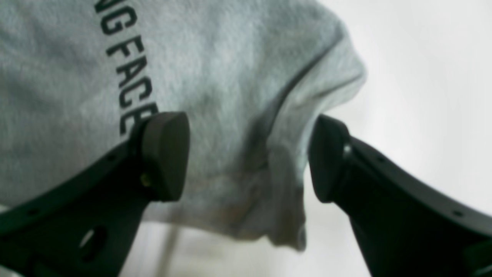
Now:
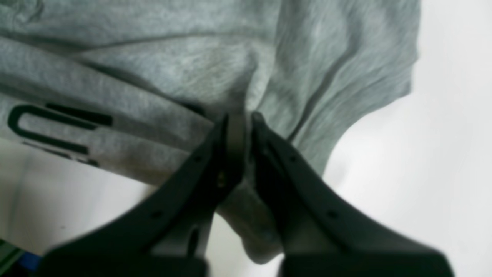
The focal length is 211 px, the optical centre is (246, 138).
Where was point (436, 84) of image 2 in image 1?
[416, 47]
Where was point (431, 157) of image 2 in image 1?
[444, 111]
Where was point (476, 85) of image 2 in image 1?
[459, 35]
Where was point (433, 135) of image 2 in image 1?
[437, 90]
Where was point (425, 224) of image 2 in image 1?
[473, 180]
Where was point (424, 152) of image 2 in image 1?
[434, 108]
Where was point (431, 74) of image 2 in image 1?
[408, 40]
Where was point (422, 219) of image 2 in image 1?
[467, 175]
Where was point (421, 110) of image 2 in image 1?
[413, 72]
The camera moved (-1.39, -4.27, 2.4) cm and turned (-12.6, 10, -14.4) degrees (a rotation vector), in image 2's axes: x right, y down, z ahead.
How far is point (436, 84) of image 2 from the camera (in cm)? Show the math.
Same point in image 1: (416, 47)
Lens distortion: small
Without the rotation = (416, 47) rotated by (12.6, -10, 14.4) degrees = (396, 44)
Shift in x = 396 - 436 = -40 px
Pixels from centre = 396 - 246 = 150 px
Depth = (focal length * move right - pixels from centre * move ahead) / shift = (211 * (-1.39) - 150 * 2.4) / (-40) = (-293.29 - 360) / (-40) = -653.29 / (-40) = 16.3 cm
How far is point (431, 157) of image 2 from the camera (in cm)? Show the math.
Same point in image 1: (444, 111)
Lens distortion: small
Without the rotation = (444, 111) rotated by (12.6, -10, 14.4) degrees = (394, 111)
Shift in y = 111 - 157 = -46 px
Pixels from centre = 111 - 138 = -27 px
Depth = (focal length * move down - pixels from centre * move ahead) / shift = (211 * (-4.27) - (-27) * 2.4) / (-46) = (-900.97 - (-64.8)) / (-46) = -836.17 / (-46) = 18.2 cm
